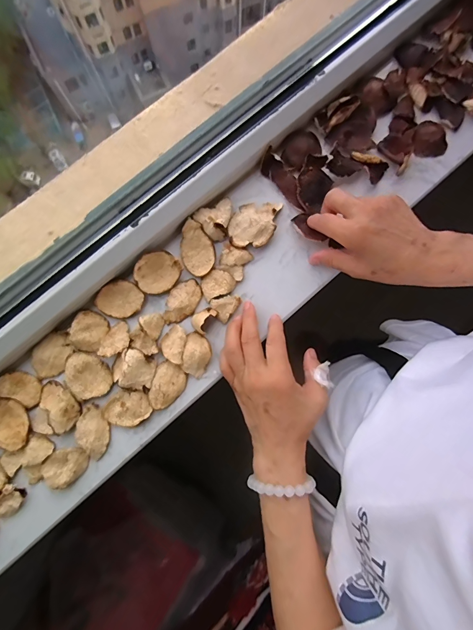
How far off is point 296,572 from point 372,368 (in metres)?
0.223

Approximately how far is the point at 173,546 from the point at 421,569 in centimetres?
70.3

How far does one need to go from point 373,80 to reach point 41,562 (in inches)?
41.93

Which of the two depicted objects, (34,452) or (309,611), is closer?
(309,611)

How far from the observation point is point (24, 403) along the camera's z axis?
13.93 inches

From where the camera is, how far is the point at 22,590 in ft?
2.305

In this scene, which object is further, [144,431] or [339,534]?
[144,431]

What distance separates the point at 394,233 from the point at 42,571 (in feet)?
3.143

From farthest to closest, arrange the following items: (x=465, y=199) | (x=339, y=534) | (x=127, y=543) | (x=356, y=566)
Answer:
(x=465, y=199) > (x=127, y=543) > (x=339, y=534) > (x=356, y=566)

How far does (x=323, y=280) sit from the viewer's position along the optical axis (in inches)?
14.89

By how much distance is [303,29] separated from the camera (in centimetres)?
43.0

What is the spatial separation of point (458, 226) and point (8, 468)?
2128mm

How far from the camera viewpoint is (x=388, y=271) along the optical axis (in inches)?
12.78

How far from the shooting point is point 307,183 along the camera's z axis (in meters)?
0.379

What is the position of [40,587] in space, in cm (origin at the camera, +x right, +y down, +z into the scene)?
(-42.7, 59.4, 73.3)

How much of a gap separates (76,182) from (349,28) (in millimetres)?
361

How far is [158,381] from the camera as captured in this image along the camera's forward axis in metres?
0.354

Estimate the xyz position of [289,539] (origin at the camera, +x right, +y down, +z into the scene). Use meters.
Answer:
(0.049, 0.206, 0.309)

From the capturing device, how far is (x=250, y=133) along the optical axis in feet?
1.167

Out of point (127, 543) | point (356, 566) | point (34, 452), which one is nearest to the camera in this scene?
point (356, 566)

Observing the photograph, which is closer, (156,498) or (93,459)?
(93,459)

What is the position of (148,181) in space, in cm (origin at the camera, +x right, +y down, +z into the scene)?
(-8.9, -13.5, 34.1)

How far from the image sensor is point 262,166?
0.382 meters
